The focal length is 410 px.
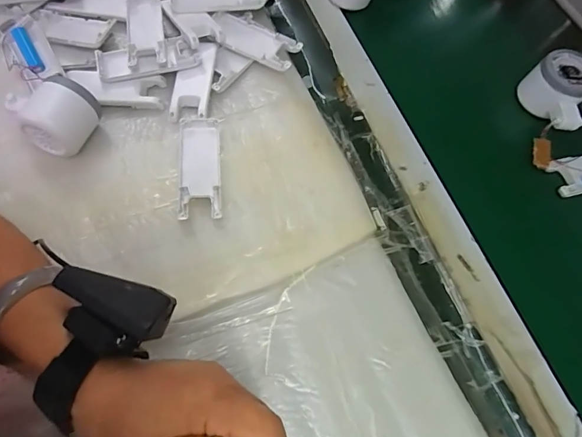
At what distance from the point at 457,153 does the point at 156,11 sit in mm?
632

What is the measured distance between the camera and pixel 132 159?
0.382 metres

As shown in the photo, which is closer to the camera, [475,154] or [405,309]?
[405,309]

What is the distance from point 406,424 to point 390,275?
0.116 metres

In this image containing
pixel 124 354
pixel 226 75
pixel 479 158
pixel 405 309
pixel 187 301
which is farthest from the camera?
pixel 479 158

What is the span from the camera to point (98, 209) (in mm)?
354

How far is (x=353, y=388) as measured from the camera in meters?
0.347

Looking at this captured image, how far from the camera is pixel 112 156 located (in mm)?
383

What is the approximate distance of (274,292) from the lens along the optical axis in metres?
0.359

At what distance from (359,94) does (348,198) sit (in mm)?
138

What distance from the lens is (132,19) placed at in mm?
430

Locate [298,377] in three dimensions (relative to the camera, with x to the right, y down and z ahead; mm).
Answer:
(4, 125, 343)

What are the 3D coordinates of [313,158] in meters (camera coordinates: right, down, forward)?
(0.021, -0.060, 0.406)

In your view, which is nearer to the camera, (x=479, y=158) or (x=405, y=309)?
(x=405, y=309)

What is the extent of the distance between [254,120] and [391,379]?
0.262 meters

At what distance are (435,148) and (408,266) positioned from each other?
0.549m

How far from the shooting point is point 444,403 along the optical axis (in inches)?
13.87

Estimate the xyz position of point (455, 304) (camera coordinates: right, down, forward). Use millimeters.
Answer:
(143, 74, 388)

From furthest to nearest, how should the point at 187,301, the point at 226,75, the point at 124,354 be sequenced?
the point at 226,75 → the point at 187,301 → the point at 124,354

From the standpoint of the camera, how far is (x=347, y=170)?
0.412 meters

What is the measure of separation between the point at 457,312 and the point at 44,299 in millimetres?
332

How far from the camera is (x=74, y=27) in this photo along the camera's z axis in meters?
0.413
